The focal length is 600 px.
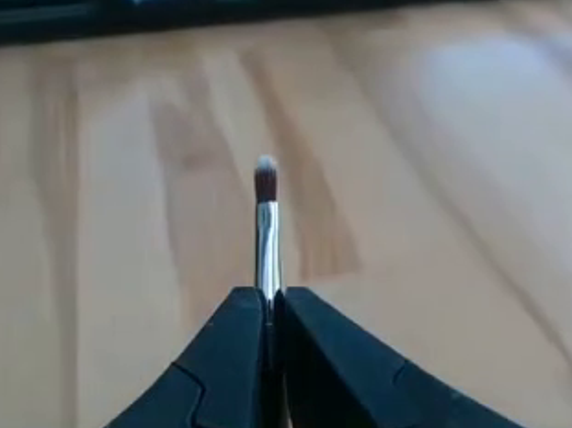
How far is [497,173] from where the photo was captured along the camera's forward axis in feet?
1.089

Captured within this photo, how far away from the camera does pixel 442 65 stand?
426 mm

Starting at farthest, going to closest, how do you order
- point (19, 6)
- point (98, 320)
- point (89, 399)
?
point (19, 6) → point (98, 320) → point (89, 399)

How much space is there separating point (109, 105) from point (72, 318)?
6.86 inches

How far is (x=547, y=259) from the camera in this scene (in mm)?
284

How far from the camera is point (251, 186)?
315 millimetres

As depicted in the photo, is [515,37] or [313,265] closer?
[313,265]

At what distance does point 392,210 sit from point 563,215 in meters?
0.083

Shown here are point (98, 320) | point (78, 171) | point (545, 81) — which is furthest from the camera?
point (545, 81)

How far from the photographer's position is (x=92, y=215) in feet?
0.958

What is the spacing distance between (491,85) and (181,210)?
0.231 meters

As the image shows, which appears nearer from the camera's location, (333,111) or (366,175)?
(366,175)

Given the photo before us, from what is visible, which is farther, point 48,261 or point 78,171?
point 78,171

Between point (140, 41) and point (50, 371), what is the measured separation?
29.5cm

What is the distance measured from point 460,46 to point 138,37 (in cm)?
23.9

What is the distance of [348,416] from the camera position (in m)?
0.071

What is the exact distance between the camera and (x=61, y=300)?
0.249m

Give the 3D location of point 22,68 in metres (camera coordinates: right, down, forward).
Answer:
(-0.187, -0.103, 0.408)

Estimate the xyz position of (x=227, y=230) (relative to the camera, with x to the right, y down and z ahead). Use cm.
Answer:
(-2.9, 0.8, 28.9)

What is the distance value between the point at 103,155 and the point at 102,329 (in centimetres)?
12.6

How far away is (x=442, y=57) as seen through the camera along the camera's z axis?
43.6 cm

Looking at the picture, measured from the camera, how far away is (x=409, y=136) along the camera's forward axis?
357 mm

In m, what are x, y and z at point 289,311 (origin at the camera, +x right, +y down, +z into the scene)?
(0.000, 0.015, 0.096)
